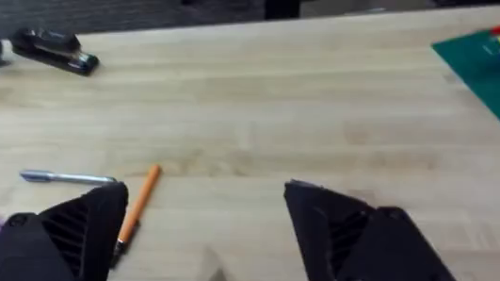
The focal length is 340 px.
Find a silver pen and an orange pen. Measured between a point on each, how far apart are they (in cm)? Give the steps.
Silver pen: at (40, 175), depth ≈ 48.3 cm
Orange pen: at (134, 215), depth ≈ 43.1 cm
Difference across the image ≈ 15.0 cm
Depth difference = 48.3 - 43.1 = 5.2 cm
Total distance = √(difference across the image² + depth difference²) = √(15.0² + 5.2²) = 15.9 cm
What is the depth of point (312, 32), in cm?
58.0
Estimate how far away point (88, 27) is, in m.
2.261
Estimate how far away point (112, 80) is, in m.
0.578
